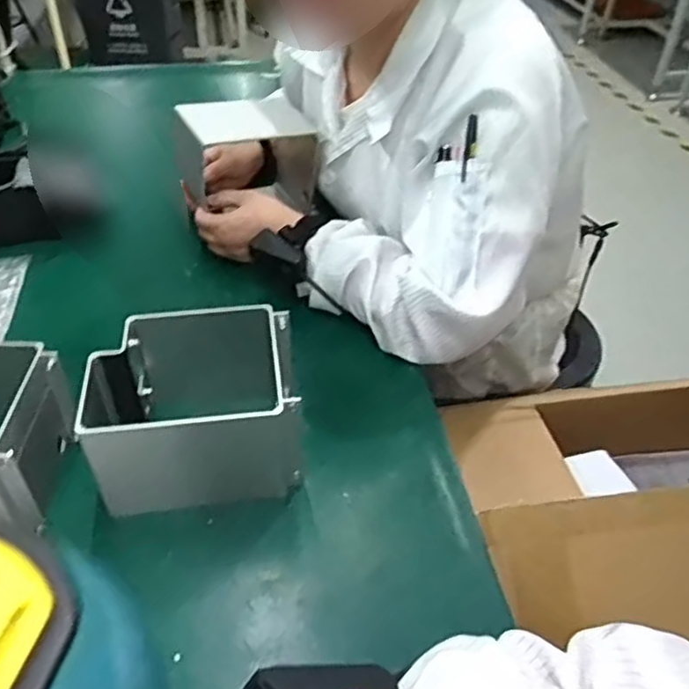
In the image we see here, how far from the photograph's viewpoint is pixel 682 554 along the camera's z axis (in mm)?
554

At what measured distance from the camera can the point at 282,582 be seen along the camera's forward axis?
0.49 metres

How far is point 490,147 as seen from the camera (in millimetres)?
593

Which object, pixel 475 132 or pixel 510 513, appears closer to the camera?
pixel 510 513

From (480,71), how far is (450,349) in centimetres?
25.8

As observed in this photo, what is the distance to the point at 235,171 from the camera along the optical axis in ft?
2.82

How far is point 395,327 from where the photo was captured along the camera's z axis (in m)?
0.64

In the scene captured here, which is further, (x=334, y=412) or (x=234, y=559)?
(x=334, y=412)

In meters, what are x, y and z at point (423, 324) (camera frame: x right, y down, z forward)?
(0.075, -0.019, 0.623)

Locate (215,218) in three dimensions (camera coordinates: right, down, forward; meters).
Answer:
(-0.145, -0.141, 0.730)

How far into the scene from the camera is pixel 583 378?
103.6cm

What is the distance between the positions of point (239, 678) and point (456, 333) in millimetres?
350

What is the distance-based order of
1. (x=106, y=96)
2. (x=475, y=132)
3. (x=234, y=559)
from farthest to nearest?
(x=106, y=96) > (x=475, y=132) > (x=234, y=559)

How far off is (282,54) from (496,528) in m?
0.62

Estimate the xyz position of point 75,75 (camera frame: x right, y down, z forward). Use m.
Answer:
(-0.522, -0.522, 1.251)

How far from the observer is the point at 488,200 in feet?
1.95

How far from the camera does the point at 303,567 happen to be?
1.625 feet

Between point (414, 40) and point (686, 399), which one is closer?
point (414, 40)

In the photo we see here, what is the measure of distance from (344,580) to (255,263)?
37.9 centimetres

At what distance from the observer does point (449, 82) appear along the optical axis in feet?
2.07

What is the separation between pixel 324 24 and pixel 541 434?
48.0cm

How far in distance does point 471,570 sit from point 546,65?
452 mm

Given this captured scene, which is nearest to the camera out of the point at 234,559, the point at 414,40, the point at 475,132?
the point at 234,559
